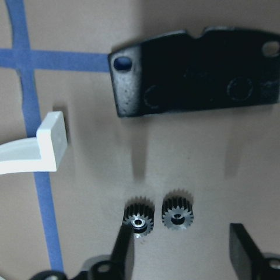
Question: Identify the one closer to the camera: the black block seen at (199, 73) or the gears seen at (177, 212).
Answer: the black block

Question: From this photo, how wide is the gears seen at (177, 212)? In meters, please.
Answer: around 0.021 meters

Question: Next, the distance between the gears seen at (177, 212) and the black block seen at (199, 73). In meters, please.
Answer: around 0.094 meters

